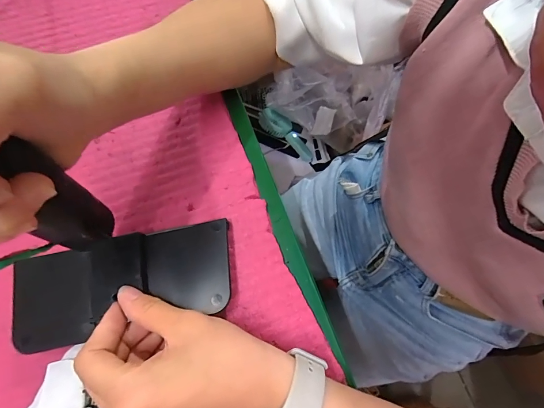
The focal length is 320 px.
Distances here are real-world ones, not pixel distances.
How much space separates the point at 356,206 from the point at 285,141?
610 millimetres

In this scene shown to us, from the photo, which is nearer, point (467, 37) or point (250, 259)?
point (467, 37)

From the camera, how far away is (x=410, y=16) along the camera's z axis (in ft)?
0.71

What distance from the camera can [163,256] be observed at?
0.25m

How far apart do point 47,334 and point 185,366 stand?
0.403ft

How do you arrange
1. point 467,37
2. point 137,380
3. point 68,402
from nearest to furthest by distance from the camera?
point 137,380 → point 467,37 → point 68,402

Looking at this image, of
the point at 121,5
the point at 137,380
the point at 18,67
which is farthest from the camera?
the point at 121,5

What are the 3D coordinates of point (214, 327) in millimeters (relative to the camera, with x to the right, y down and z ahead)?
(-35, 75, 198)

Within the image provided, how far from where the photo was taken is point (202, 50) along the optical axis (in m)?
0.23

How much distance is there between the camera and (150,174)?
291 millimetres

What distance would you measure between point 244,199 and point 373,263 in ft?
0.70

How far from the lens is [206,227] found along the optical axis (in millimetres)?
257

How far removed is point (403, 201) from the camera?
0.33m

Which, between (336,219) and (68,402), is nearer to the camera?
(68,402)

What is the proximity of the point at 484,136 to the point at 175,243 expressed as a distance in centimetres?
23.3

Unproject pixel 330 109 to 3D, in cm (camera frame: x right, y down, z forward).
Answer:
(15.0, -24.5, 83.3)

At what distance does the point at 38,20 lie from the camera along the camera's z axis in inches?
13.74

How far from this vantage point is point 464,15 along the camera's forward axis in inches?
7.55

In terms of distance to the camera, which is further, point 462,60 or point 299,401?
point 462,60

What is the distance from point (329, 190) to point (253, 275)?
0.28 meters

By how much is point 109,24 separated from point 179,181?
21.0cm

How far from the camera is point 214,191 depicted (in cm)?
28.3

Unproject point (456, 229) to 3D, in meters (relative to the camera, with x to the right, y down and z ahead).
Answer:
(0.162, 0.022, 0.286)
